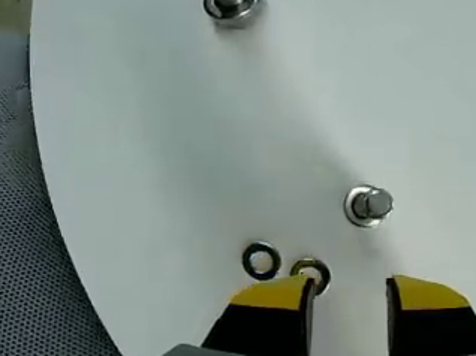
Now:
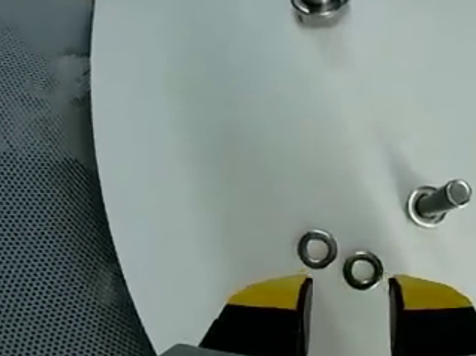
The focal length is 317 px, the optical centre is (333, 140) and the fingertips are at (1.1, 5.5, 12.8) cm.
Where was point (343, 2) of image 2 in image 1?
[257, 0]
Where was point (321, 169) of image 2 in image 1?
[253, 177]
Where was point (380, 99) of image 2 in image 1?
[307, 97]
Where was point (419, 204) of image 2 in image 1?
[356, 204]
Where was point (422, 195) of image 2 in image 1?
[360, 194]
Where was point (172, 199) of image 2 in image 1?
[120, 221]
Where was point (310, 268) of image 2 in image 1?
[257, 279]
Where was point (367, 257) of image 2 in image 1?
[312, 263]
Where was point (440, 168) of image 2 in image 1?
[378, 161]
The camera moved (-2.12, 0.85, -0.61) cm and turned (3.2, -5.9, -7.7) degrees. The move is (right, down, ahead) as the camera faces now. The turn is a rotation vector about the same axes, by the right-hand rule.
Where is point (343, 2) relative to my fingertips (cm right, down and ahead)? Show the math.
Same point in image 1: (257, 0)
Lens distortion: too large to triangulate
Depth by eye ≈ 17.6 cm
Right of the camera ≈ 0.6 cm
Down from the camera ≈ -8.2 cm
From the fingertips = (right, down, depth) − fingertips = (0.6, -8.2, 17.6) − (1.1, 5.5, 12.8) = (-0.5, -13.7, 4.8) cm
Between the fingers? no
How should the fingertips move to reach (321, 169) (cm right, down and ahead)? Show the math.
Same point in image 1: (253, 177)
Lens distortion: small
Corrected for the turn = (253, 177) rotated by (-3.2, 5.9, 7.7) degrees = (281, 185)
Disparity in x = 281 − 321 = -40 px
Pixels from centre = 281 − 333 = -52 px
Depth = (focal length × move right − pixels from centre × move ahead) / disparity = (317 × (-2.12) − (-52) × (-0.61)) / (-40) = (-672.04 − 31.72) / (-40) = -703.76 / (-40) = 17.6 cm
Right of the camera = (x − centre x) × depth / focal length = (321 − 333) × 17.6 / 317 = -0.7 cm
Down from the camera = (y − centre y) × depth / focal length = (169 − 140) × 17.6 / 317 = 1.6 cm
From the fingertips = (right, down, depth) − fingertips = (-0.7, 1.6, 17.6) − (1.1, 5.5, 12.8) = (-1.8, -3.9, 4.8) cm
Between the fingers? no
